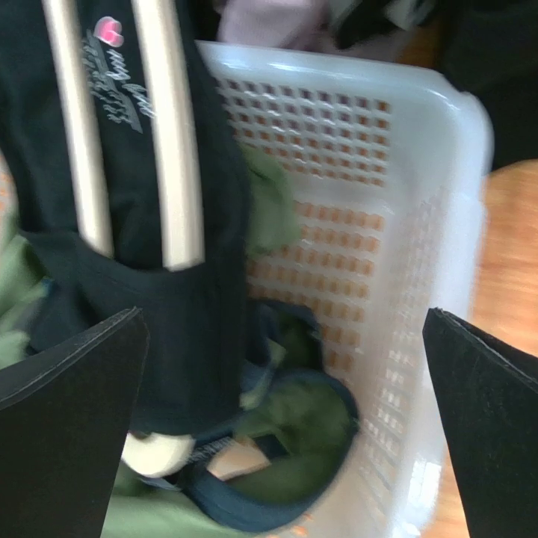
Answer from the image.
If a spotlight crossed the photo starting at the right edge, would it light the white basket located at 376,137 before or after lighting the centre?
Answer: before
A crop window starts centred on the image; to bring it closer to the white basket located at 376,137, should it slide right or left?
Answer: right
